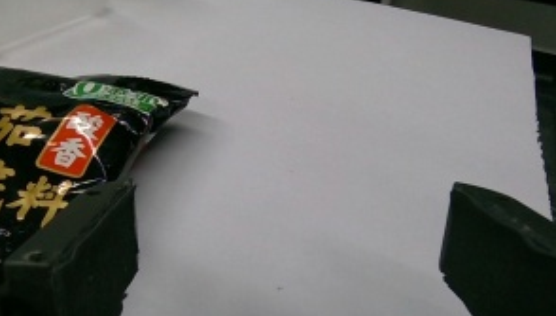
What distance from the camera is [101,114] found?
0.155 metres

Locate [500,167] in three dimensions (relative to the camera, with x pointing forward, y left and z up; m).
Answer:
(0.212, -0.110, -0.005)

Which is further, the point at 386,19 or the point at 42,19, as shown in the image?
the point at 386,19

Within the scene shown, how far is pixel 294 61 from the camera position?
283 mm

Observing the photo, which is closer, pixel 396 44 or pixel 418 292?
pixel 418 292

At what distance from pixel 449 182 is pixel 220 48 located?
17.5cm

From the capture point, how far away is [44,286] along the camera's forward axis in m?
0.057

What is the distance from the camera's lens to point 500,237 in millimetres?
79

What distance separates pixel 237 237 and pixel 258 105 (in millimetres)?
98

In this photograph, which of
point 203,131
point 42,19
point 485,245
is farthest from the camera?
point 42,19

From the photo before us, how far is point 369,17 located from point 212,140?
0.215m

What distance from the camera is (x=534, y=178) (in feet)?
0.681

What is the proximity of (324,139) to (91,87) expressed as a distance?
11.5 centimetres

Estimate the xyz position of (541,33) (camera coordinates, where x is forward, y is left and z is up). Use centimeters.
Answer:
(151.4, -92.0, 43.6)

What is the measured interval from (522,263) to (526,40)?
33.3cm

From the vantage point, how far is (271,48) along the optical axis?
11.64 inches

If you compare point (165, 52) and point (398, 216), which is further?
point (165, 52)

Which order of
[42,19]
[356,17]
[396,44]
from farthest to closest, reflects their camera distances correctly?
[356,17], [396,44], [42,19]

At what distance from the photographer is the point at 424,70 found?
288mm

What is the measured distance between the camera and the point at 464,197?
90 mm

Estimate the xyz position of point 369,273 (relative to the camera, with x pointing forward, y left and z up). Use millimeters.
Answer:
(154, -34, -43)

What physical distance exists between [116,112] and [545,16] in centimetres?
171.1

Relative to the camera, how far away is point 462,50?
1.052 feet
